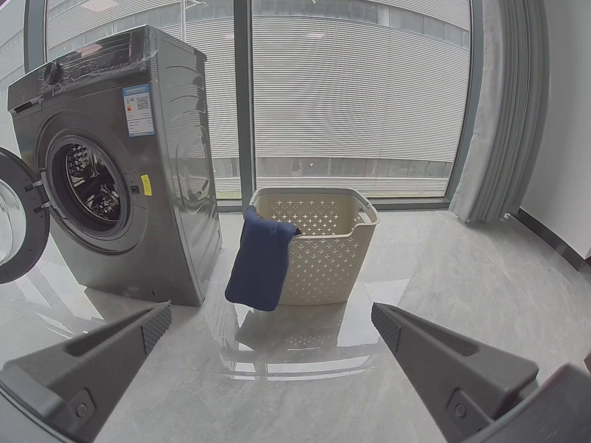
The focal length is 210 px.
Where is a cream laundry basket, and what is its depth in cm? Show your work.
Pixel: (335, 220)
Edge pixels: (314, 188), (314, 304)
Size in the image = 304 − 188 = 116 px
Physical size ≈ 41.3 cm
Depth = focal length × physical size / size in the image = 210 × 41.3 / 116 = 74.8 cm
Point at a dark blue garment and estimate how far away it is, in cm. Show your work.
Pixel: (258, 275)
Edge pixels: (237, 252), (287, 268)
Size in the image = √((287 − 237)² + (268 − 252)²) = 52 px
Physical size ≈ 14.1 cm
Depth = focal length × physical size / size in the image = 210 × 14.1 / 52 = 56.9 cm
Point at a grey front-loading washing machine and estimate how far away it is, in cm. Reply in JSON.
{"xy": [112, 118], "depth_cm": 41.1}
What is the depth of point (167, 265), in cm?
59.9
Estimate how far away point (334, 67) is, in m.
1.031
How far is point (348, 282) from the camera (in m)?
0.649
